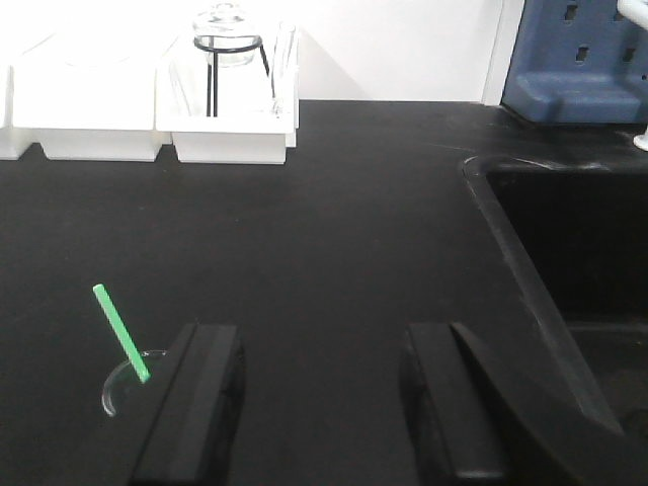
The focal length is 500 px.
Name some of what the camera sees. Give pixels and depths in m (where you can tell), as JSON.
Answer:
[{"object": "sunken black sink", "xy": [577, 263], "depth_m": 0.701}, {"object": "clear glass vessel", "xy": [114, 393]}]

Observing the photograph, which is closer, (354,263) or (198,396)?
(198,396)

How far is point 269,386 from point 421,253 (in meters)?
0.202

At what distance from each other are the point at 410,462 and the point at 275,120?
381 millimetres

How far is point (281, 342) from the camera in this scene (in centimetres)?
39.0

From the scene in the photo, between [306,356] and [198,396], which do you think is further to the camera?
[306,356]

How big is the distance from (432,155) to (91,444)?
608mm

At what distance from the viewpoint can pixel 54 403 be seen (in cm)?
34.3

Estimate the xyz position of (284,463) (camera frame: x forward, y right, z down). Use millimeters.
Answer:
(313, -25, 147)

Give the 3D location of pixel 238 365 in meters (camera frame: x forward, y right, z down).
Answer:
(0.107, -0.018, 0.029)

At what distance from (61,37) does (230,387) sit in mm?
689

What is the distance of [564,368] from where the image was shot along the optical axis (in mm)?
377

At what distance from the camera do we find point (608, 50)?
731 millimetres

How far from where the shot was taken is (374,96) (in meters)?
0.786

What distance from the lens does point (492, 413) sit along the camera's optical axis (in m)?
0.085

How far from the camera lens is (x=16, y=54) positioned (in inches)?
22.97

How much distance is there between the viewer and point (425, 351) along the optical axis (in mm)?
102

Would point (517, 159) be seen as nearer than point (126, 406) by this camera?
No
